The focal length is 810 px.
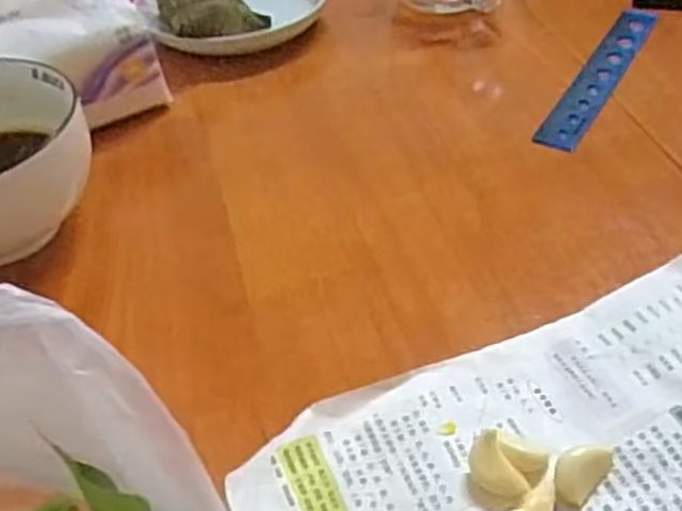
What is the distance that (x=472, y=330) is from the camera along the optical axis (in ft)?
1.387

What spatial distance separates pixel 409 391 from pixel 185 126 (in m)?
0.315

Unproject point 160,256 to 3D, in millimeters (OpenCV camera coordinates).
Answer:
(-105, 0, 507)

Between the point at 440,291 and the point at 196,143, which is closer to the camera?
the point at 440,291

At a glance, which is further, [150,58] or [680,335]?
[150,58]

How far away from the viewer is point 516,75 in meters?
0.622

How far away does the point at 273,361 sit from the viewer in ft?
1.409

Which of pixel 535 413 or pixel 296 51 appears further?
pixel 296 51

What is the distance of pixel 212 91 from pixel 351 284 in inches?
10.03

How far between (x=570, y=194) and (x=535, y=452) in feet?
0.681

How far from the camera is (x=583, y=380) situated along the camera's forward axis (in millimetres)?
384

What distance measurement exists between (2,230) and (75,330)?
20.1 centimetres

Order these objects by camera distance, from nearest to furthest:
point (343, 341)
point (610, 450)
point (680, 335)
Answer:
point (610, 450), point (680, 335), point (343, 341)

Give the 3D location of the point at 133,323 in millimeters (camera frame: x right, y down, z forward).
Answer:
(-110, 37, 463)

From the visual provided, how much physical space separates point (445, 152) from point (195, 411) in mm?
244

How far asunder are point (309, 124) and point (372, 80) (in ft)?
0.253

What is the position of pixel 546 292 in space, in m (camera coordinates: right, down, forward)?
(0.113, 0.020, 0.436)

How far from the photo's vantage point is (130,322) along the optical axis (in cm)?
46.5

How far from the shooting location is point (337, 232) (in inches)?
19.71

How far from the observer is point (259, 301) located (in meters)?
0.463

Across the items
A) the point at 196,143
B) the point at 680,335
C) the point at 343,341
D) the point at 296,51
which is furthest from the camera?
the point at 296,51

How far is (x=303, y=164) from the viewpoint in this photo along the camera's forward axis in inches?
21.95

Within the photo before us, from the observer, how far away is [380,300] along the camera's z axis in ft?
1.477
